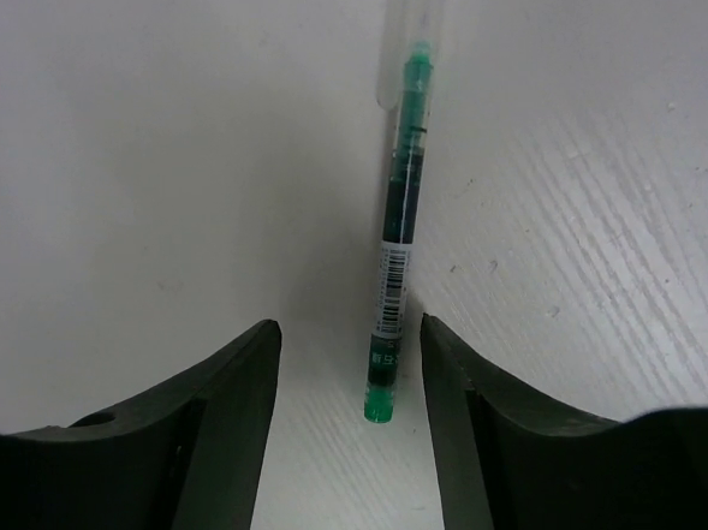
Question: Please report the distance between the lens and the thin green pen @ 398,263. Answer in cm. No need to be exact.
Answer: The camera is 14 cm from the thin green pen @ 398,263.

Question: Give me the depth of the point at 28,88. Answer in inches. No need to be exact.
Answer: Roughly 6 in.

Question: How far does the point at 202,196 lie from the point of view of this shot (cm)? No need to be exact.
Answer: 15 cm.

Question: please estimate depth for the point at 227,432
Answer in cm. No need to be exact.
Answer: It's roughly 9 cm from the lens.

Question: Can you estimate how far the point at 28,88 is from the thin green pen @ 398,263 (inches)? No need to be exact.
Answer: That's roughly 5 in.

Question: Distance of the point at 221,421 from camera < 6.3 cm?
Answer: no

